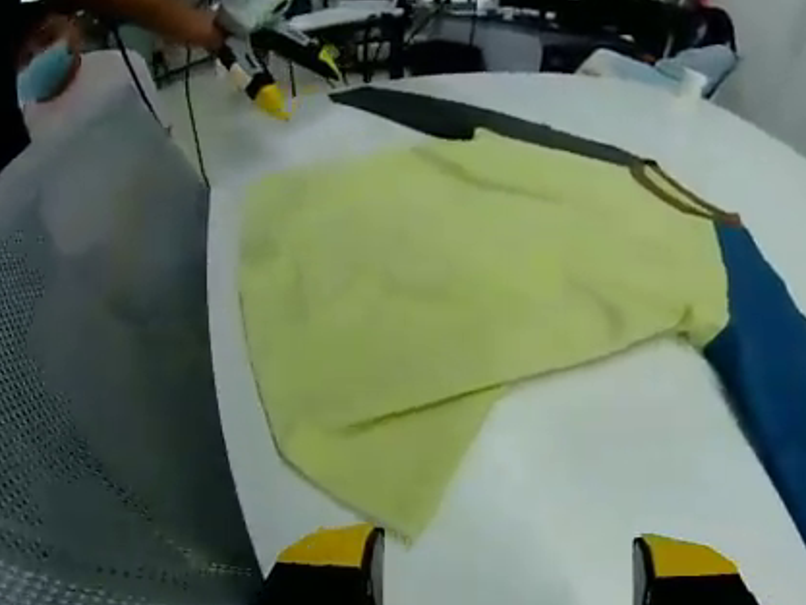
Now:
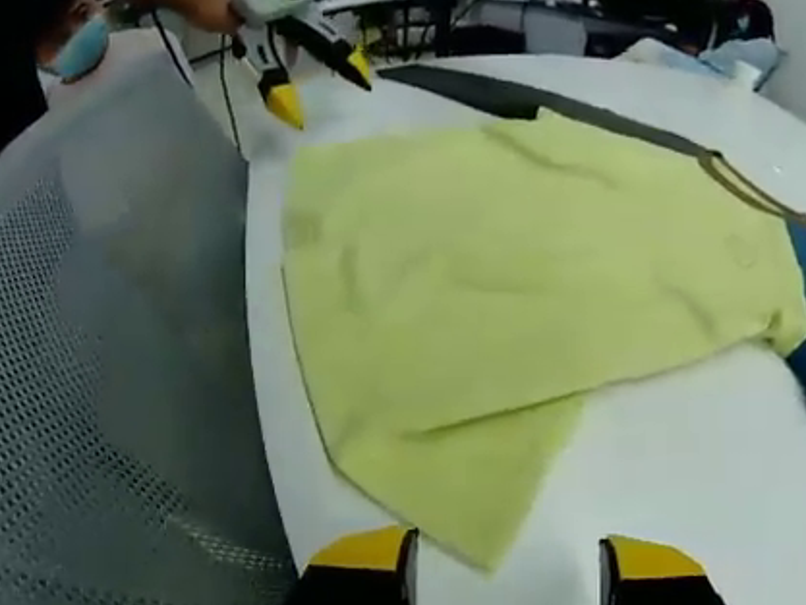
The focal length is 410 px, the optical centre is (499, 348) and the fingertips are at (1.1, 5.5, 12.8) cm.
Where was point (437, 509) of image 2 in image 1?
[370, 490]
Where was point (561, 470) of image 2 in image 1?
[479, 454]
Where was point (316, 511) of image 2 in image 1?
[269, 497]
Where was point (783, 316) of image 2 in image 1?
[695, 310]
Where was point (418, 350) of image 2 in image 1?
[354, 353]
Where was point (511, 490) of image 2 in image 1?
[433, 472]
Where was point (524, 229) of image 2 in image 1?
[452, 242]
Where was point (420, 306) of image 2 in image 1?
[357, 314]
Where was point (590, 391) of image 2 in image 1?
[508, 384]
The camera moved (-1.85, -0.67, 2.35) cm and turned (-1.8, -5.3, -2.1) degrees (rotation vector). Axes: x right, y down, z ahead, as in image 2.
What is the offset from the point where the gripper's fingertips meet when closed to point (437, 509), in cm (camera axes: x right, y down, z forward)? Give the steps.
Match in image 1: (370, 490)
Lens distortion: small
With the camera's turn undone = (370, 490) rotated by (1.8, 5.3, 2.1) degrees = (407, 468)
Shift in y = 468 − 509 = -41 px
Pixels from centre = 468 − 348 = 120 px
Depth = (focal length × move down − pixels from centre × move ahead) / shift = (410 × (-0.67) − 120 × 2.35) / (-41) = (-274.7 − 282) / (-41) = -556.7 / (-41) = 13.6 cm
Right of the camera ≈ -2.2 cm
Down from the camera ≈ 5.7 cm
Offset = (right, down, depth) − fingertips = (-2.2, 5.7, 13.6) − (1.1, 5.5, 12.8) = (-3.3, 0.2, 0.8) cm
Is that point where the fingertips would close? maybe
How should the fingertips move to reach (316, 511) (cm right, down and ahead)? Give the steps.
Match in image 1: (269, 497)
Lens distortion: too large to triangulate
Depth ≈ 13.5 cm
Right of the camera ≈ -6.9 cm
Down from the camera ≈ 6.2 cm
Offset = (right, down, depth) − fingertips = (-6.9, 6.2, 13.5) − (1.1, 5.5, 12.8) = (-8.0, 0.7, 0.7) cm
Is that point where the fingertips would close? no
